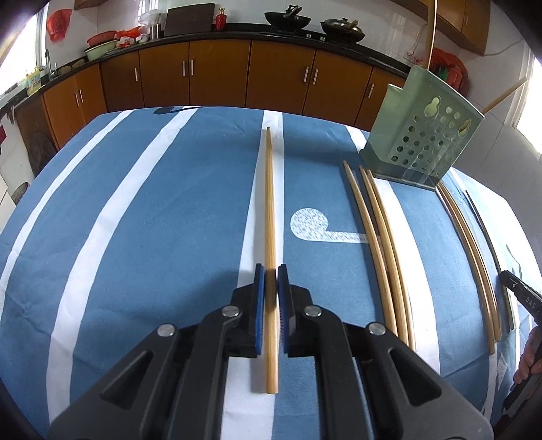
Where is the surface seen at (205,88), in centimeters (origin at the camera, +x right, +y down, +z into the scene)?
(-41.5, -84.3, 108.1)

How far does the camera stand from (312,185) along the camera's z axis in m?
0.192

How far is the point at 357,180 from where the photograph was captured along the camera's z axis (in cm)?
21.0

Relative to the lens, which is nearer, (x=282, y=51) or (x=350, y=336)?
(x=350, y=336)

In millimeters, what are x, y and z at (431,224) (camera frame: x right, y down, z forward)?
(186, 4, 188)

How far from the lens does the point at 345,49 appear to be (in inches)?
33.48

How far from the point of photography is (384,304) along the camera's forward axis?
0.406 ft

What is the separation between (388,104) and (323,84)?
3.743ft

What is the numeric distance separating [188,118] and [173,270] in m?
0.227

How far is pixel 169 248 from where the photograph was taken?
0.131m

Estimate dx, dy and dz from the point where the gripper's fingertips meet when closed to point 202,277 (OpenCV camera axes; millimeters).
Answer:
(-42, 1, -8)

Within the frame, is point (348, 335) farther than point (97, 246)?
No

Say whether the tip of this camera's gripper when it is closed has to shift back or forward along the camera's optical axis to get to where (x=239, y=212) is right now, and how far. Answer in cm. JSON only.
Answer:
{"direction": "forward", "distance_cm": 2.9}

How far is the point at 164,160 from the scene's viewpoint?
0.189m

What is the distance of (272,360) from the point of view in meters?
0.095

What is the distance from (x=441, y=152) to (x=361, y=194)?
13.4 centimetres

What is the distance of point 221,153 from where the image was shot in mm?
206

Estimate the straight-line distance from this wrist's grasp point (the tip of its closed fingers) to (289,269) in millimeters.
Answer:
14

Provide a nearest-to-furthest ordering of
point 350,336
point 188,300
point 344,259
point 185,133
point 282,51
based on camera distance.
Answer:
point 350,336 < point 188,300 < point 344,259 < point 185,133 < point 282,51

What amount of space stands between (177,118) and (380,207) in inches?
11.21

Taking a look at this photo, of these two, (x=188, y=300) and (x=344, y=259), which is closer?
(x=188, y=300)

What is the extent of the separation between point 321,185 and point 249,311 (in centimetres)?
14.8

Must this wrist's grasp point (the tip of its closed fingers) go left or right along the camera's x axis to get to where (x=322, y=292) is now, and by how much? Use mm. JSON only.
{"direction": "right", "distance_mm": 34}

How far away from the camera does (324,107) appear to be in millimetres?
1178

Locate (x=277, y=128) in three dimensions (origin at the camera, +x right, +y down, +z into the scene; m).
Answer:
(0.009, -0.123, 0.258)

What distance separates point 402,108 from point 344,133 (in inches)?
5.04

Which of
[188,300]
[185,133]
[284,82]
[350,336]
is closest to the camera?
[350,336]
